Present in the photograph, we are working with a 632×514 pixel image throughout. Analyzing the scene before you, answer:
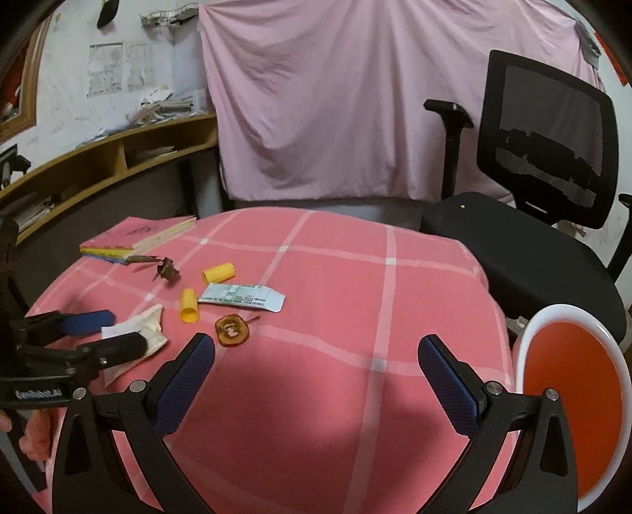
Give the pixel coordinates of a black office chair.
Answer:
(545, 189)

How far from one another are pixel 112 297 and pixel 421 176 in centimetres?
91.6

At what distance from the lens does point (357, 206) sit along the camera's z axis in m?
1.004

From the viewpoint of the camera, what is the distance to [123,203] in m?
0.858

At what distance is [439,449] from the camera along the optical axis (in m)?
0.088

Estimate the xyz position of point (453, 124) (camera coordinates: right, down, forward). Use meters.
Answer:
(0.305, -0.303, 0.401)

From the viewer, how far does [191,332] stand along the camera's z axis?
0.527 ft

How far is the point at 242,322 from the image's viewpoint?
6.42 inches

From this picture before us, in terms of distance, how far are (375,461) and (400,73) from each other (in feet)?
3.172

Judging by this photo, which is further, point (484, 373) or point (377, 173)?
point (377, 173)

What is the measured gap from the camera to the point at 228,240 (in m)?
0.272

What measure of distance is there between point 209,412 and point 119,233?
0.370 metres

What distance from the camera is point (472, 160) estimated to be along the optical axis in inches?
27.55

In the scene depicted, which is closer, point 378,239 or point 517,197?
point 378,239

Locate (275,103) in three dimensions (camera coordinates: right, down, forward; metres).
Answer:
(-0.158, -0.655, 0.829)

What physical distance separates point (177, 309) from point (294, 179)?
0.910 meters

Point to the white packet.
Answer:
(138, 328)

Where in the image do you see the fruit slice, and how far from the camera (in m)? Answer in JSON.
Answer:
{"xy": [233, 332], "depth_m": 0.159}

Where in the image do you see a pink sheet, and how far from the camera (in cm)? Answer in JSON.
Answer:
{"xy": [354, 99], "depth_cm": 74.7}

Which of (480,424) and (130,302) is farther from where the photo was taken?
(130,302)

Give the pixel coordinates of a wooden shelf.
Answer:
(98, 166)

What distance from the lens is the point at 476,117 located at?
24.29 inches
